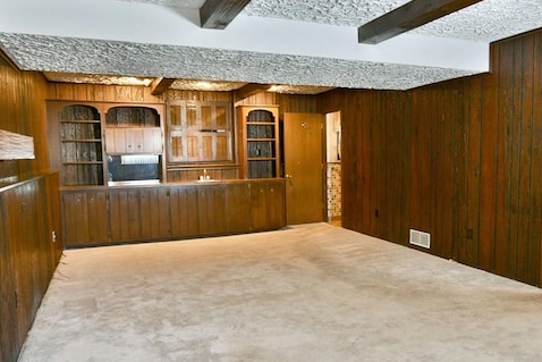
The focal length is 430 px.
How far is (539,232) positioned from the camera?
12.4 ft

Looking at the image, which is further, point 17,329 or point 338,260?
point 338,260

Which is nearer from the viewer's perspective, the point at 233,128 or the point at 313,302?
the point at 313,302

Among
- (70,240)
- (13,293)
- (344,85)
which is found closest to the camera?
(13,293)

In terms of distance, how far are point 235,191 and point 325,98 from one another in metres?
2.36

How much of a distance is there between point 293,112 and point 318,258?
3.29 metres

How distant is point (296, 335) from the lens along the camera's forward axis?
3.01m

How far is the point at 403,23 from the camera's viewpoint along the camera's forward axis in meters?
3.09

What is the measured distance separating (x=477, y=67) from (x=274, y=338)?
3200 millimetres

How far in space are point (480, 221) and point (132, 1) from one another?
150 inches

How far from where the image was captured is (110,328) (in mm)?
3302

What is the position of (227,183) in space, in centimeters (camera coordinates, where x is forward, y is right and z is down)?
(691, -67, 4)

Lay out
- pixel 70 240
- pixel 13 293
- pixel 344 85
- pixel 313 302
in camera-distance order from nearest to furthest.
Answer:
pixel 13 293
pixel 313 302
pixel 344 85
pixel 70 240

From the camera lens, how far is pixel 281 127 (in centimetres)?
798

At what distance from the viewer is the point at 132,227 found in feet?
21.2

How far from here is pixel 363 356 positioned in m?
2.64

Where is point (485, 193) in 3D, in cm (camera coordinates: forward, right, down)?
(436, 224, 13)

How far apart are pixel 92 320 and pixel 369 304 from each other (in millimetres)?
2195

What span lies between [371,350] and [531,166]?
2421mm

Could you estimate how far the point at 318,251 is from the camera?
221 inches

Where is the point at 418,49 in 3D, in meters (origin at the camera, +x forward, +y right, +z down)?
(3.88, 1.35, -1.19)

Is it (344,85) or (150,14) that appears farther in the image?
(344,85)

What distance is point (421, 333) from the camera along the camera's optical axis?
9.62 feet
